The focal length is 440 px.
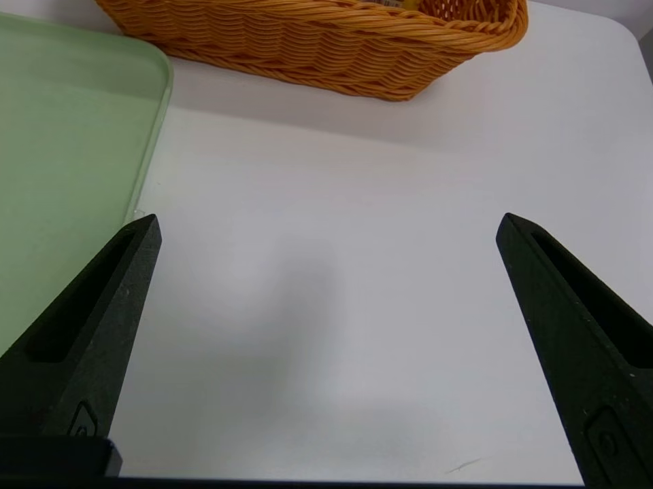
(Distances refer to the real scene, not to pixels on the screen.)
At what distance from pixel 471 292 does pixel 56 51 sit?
12.70 inches

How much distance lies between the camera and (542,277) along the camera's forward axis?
9.8cm

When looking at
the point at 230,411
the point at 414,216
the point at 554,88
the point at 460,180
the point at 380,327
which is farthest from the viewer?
the point at 554,88

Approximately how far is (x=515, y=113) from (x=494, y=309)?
17.5 cm

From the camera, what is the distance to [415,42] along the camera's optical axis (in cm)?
26.4

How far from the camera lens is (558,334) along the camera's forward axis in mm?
92

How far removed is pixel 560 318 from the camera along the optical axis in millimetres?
91

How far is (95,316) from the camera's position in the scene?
7.6 cm

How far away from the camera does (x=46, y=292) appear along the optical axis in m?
0.22

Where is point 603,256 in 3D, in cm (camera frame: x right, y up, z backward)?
(18.9, -0.8, -31.7)

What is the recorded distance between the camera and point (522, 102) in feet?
1.22

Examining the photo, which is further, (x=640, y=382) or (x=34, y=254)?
(x=34, y=254)

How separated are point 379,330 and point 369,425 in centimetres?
5.2

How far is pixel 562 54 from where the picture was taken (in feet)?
1.36

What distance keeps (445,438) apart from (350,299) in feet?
0.29

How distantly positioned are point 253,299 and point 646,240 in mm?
284

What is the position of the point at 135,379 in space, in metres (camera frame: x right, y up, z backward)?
(-0.097, -0.069, -0.215)

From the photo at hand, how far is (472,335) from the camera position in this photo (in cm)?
26.8

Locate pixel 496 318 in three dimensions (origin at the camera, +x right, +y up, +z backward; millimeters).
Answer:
(102, -45, -277)

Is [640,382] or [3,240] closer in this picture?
[640,382]

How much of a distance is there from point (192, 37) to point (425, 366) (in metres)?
0.26

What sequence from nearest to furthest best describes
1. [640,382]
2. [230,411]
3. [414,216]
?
1. [640,382]
2. [230,411]
3. [414,216]
